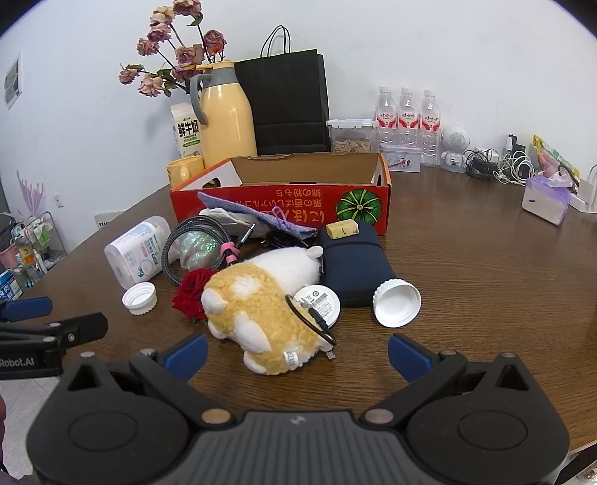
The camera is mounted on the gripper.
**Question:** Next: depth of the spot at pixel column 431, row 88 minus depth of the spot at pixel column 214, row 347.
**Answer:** about 37.7 cm

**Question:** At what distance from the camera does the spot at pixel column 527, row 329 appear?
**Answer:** about 19.7 cm

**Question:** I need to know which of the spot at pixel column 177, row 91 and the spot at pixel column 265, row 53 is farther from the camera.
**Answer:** the spot at pixel column 177, row 91

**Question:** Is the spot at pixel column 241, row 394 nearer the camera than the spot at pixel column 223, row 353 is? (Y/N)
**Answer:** Y

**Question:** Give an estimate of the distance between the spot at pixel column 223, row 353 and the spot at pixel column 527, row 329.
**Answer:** about 28.5 cm

